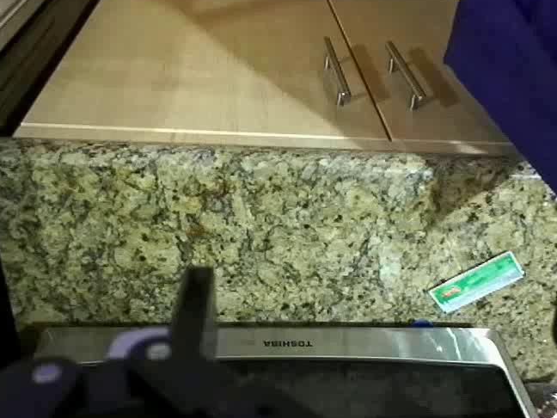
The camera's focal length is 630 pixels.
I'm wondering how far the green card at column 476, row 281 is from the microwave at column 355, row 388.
183 mm

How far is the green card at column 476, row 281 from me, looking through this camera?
679 mm

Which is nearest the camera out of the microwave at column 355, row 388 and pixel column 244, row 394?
Pixel column 244, row 394

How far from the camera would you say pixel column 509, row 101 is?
622 mm

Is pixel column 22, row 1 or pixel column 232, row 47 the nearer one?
Pixel column 22, row 1

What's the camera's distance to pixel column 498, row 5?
631 mm

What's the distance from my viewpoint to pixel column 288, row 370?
620 mm

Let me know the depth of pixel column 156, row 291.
662 mm

